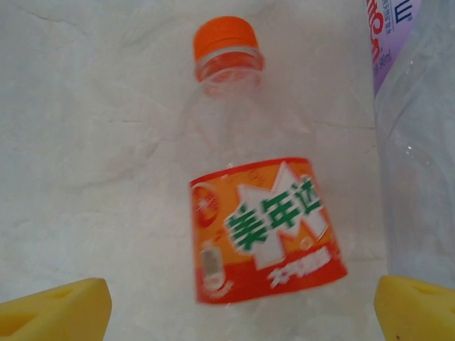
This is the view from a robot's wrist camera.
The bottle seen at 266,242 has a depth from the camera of 3.5 in.
